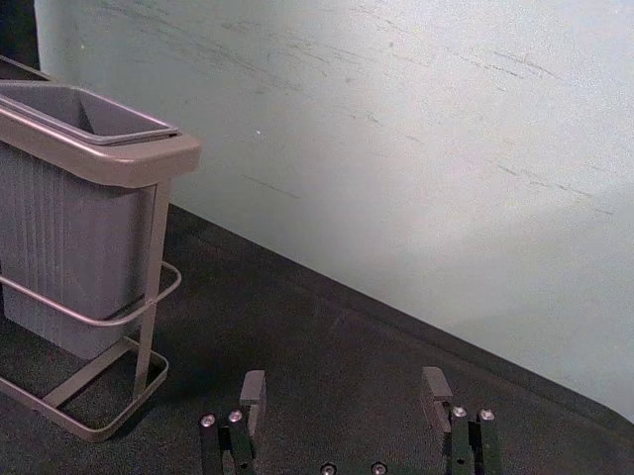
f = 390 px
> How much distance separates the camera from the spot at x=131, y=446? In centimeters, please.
21.6cm
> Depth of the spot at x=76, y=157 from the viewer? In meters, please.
0.140m
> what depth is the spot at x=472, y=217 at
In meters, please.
0.654m
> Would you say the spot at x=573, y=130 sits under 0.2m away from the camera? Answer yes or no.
No
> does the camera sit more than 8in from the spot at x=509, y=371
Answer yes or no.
Yes
